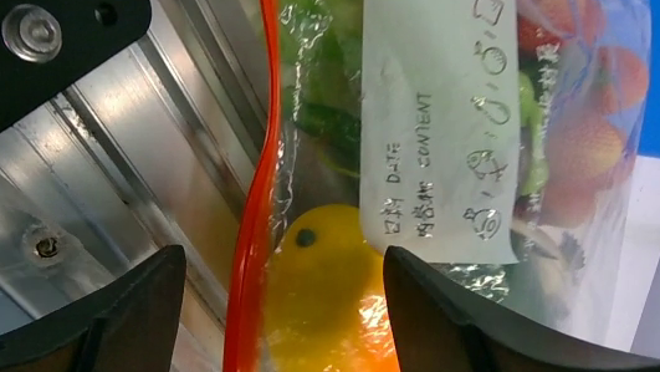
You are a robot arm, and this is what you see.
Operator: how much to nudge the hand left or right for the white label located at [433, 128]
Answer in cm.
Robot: right 4.8 centimetres
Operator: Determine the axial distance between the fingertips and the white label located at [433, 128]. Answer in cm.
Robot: 3.4 centimetres
